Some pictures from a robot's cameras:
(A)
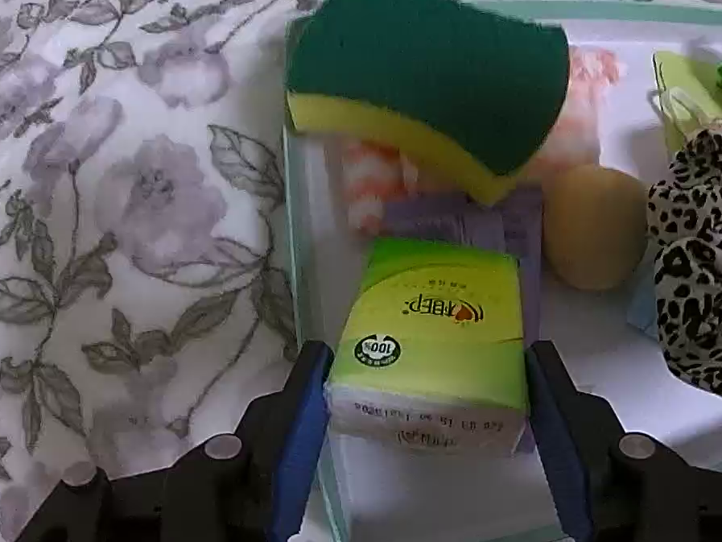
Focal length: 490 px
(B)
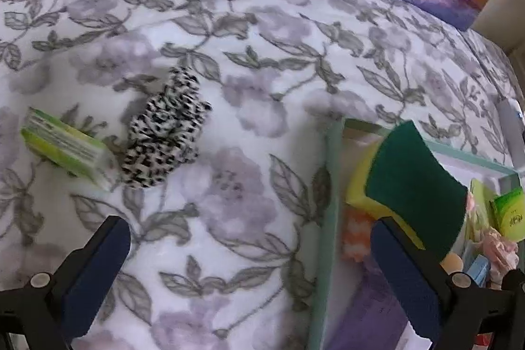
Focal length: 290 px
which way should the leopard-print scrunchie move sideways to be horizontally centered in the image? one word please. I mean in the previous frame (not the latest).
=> Left.
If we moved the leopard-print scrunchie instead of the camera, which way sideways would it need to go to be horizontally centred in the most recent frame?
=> Right.
